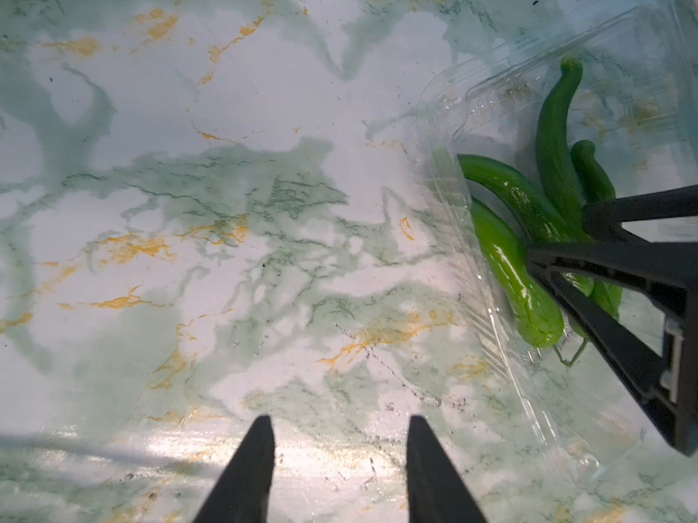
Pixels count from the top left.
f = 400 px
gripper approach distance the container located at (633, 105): 7 inches
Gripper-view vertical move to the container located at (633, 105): Up
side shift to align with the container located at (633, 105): Right by 7 inches
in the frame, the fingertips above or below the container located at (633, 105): Below
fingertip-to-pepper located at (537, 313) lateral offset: Right by 4 inches
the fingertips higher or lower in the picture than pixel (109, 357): Lower
